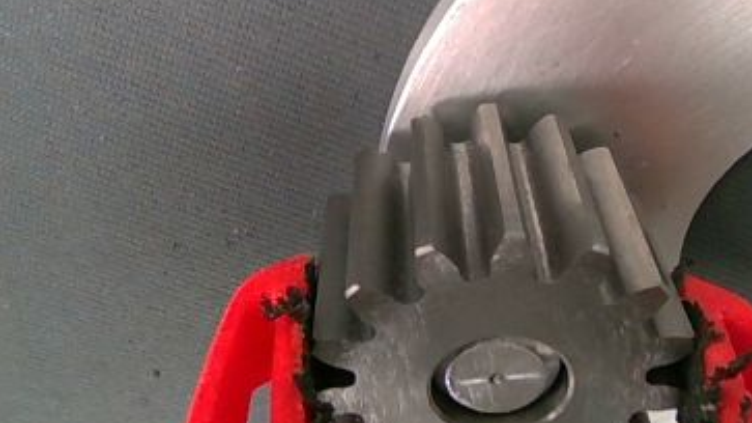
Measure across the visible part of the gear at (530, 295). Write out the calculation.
Real size ≈ 3.6 cm
Edges: (312, 336), (663, 271)
Size in pixels = sqrt((663 - 312)^2 + (336 - 271)^2) = 357 px
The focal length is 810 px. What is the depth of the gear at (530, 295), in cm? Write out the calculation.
Depth = focal length * real size / size in pixels = 810 * 3.6 / 357 = 8.2 cm
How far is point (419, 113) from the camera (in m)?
0.108
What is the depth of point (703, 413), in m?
0.079
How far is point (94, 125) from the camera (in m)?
0.117
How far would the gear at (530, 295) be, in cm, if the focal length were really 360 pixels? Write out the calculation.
Depth = focal length * real size / size in pixels = 360 * 3.6 / 357 = 3.6 cm
